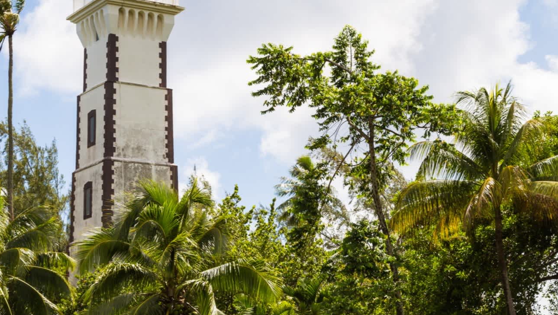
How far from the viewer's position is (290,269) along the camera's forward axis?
28.4m

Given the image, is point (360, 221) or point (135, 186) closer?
point (360, 221)

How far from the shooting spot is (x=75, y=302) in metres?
29.3

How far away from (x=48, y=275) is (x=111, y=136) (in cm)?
1236

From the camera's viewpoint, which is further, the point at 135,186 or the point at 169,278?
the point at 135,186

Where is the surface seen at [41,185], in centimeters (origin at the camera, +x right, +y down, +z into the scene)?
(-1209, 144, 4917)

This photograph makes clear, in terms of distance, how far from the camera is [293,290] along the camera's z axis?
2594 cm

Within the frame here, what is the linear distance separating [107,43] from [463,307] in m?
18.6

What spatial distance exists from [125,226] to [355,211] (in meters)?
21.3

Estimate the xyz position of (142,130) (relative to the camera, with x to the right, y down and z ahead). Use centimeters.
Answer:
(-531, -104, 3764)

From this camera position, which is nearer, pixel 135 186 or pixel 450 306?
pixel 450 306

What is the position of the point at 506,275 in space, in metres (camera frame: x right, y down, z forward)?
(5.52, 2.86, 23.88)

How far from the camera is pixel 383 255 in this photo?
24.1 metres

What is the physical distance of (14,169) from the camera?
4969 cm

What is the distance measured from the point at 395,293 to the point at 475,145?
178 inches

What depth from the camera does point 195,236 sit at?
2131 centimetres

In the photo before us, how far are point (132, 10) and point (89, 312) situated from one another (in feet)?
66.8

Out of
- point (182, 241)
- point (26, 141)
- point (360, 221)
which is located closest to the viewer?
point (182, 241)

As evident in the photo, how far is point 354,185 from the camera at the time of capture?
94.5ft

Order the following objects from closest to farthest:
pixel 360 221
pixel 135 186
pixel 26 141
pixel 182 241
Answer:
pixel 182 241 → pixel 360 221 → pixel 135 186 → pixel 26 141

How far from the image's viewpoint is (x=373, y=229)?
80.9 ft

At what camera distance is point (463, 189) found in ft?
82.2

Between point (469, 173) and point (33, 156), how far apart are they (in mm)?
30127
